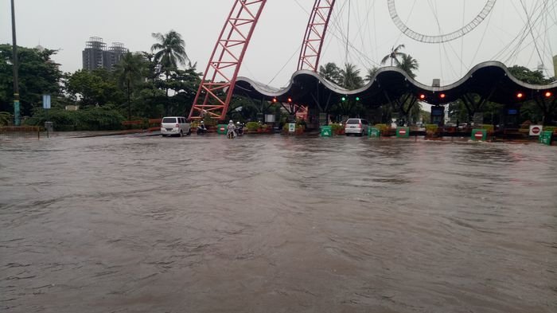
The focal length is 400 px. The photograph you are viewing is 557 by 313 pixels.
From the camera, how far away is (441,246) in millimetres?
5406

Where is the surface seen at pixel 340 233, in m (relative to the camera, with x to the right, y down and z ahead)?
(0.93, 1.16, 5.99)

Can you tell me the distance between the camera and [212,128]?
142 feet

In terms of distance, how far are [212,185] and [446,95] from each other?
3936 cm

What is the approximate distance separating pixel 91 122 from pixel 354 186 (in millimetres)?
39367

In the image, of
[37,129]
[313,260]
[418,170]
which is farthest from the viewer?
[37,129]

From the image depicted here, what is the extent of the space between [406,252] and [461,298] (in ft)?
4.30

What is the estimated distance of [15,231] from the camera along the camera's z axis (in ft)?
19.9

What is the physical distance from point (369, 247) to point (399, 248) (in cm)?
39

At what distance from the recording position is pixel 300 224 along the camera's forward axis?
646 centimetres

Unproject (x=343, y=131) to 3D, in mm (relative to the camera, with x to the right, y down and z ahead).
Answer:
(6419, -2520, 39469)

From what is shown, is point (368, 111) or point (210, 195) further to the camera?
point (368, 111)

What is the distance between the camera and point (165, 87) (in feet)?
167

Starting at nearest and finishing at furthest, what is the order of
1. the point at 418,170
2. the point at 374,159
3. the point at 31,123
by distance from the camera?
the point at 418,170, the point at 374,159, the point at 31,123

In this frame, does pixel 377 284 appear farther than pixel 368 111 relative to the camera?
No

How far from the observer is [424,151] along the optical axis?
20234 millimetres

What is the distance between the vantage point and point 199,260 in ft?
16.0

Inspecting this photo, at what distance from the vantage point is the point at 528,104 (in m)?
56.3

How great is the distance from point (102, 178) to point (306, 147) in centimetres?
1346

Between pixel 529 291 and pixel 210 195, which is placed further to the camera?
pixel 210 195

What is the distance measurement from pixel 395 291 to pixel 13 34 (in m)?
37.2

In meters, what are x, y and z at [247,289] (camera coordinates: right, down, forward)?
(-0.32, 1.37, 4.11)

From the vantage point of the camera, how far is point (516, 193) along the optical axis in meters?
9.14
